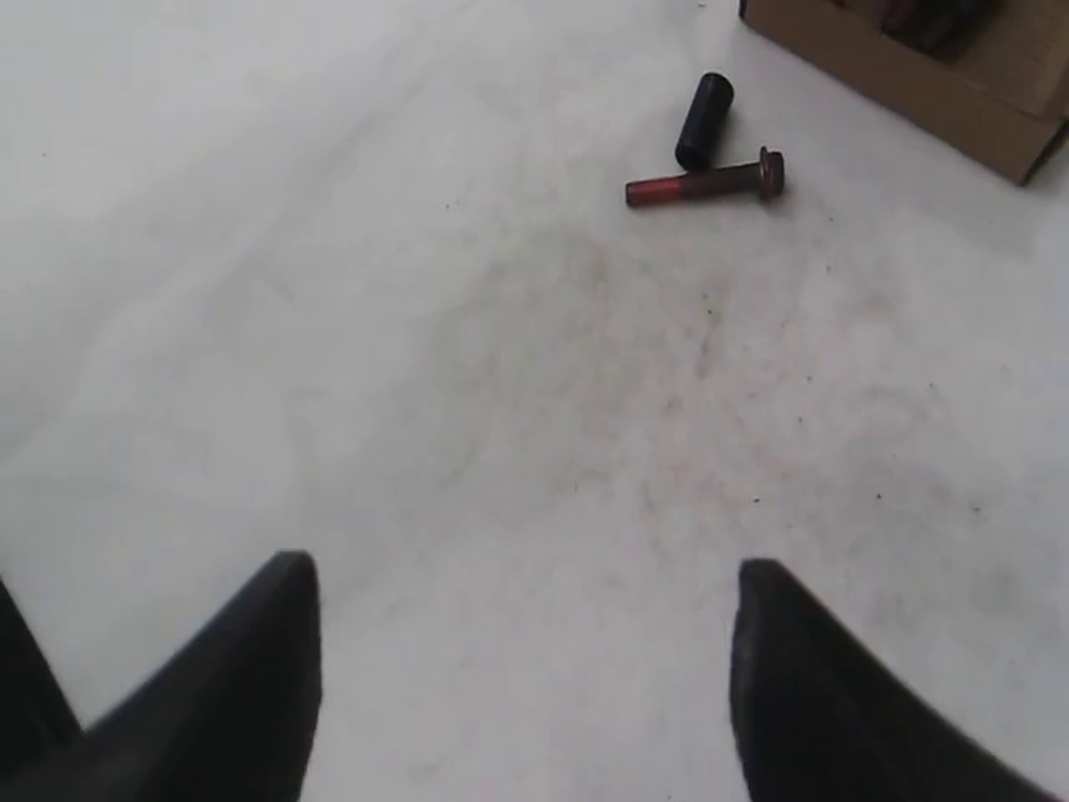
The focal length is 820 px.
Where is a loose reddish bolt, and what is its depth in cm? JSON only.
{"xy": [702, 182], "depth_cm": 34.1}
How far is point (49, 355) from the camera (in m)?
0.36
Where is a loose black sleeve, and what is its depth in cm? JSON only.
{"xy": [705, 116], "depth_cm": 34.3}
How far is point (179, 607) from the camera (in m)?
0.32
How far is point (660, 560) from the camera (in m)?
0.30
